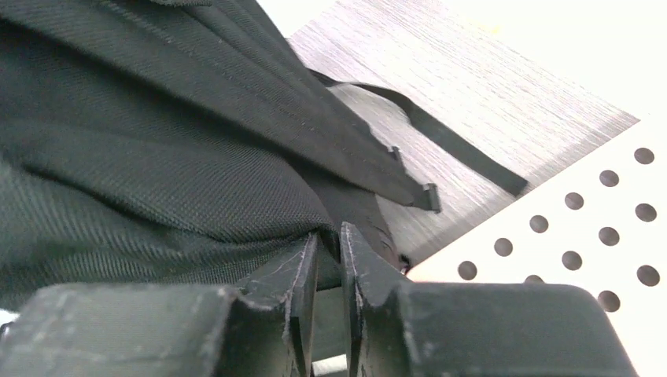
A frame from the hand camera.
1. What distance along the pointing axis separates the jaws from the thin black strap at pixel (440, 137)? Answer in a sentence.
In the pointing direction, the distance still to close between the jaws and the thin black strap at pixel (440, 137) is 9.7 in.
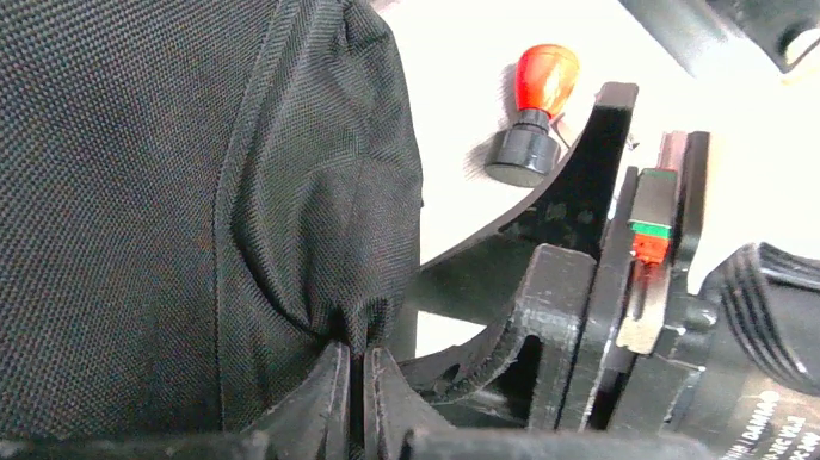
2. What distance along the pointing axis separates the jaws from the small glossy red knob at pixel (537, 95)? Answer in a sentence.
In the pointing direction, the distance still to close between the jaws and the small glossy red knob at pixel (537, 95) is 7.5 in.
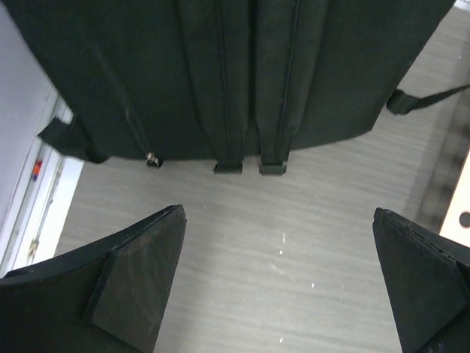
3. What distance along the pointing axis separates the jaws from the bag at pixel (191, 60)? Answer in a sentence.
In the pointing direction, the distance still to close between the jaws and the bag at pixel (191, 60) is 4.9 in.
